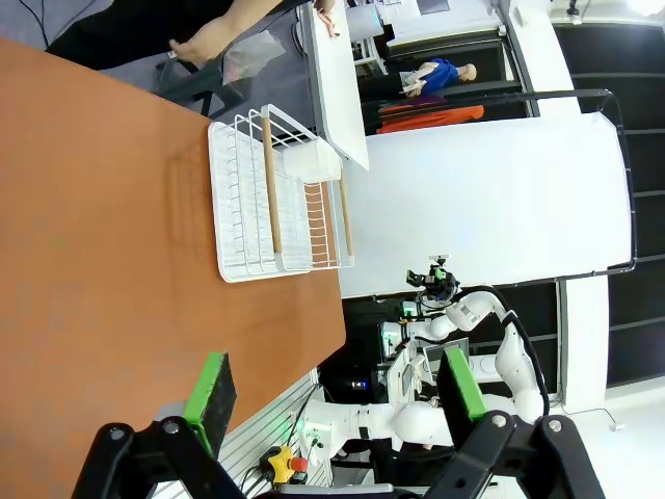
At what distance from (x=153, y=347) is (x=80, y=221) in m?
0.20

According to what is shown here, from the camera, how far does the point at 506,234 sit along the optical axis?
1.76m

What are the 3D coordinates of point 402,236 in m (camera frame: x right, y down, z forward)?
(0.363, -0.097, 1.896)

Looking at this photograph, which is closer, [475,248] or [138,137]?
[138,137]

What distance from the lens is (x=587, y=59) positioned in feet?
10.02

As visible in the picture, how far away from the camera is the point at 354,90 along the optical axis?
1696mm

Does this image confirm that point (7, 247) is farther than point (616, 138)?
No

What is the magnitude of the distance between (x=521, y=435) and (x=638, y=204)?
4.20 metres

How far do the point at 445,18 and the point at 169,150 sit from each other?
4747mm

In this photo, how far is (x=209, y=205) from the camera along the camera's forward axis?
0.66m

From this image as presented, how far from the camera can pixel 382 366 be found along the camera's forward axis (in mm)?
2117

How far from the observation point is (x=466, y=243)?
182.1cm

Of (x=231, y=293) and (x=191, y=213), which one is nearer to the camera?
(x=191, y=213)

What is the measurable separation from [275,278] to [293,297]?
0.10 m

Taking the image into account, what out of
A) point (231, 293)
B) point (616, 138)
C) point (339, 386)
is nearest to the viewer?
point (231, 293)

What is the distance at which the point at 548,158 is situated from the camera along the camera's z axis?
1676 millimetres

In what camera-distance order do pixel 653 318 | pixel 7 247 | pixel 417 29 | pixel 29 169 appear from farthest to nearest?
pixel 417 29
pixel 653 318
pixel 29 169
pixel 7 247

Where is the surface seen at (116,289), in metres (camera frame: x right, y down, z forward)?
(-0.282, 0.045, 0.440)

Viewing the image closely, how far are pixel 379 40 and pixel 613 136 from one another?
3139mm

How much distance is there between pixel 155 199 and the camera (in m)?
0.53

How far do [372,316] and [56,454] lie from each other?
187.9 centimetres

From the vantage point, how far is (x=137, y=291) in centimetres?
47.6

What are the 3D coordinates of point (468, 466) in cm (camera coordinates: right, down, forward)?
(3.7, 5.7, 8.6)
